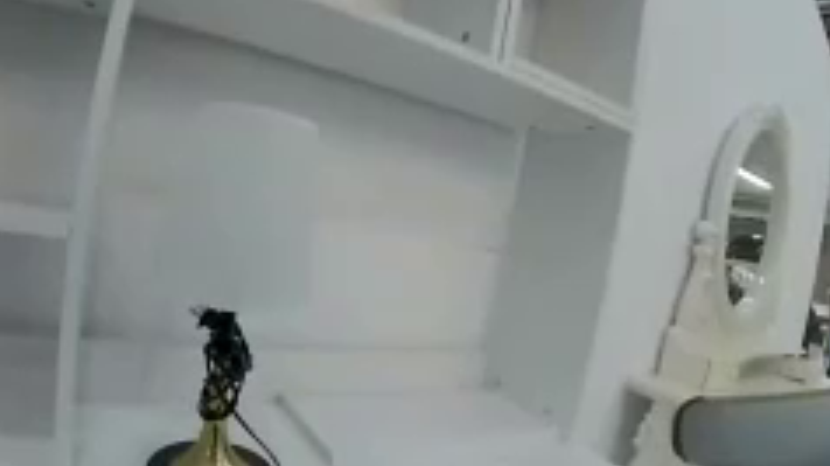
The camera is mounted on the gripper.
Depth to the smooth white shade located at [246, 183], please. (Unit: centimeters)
42.5 centimeters.
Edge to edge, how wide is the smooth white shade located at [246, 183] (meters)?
0.124 meters.
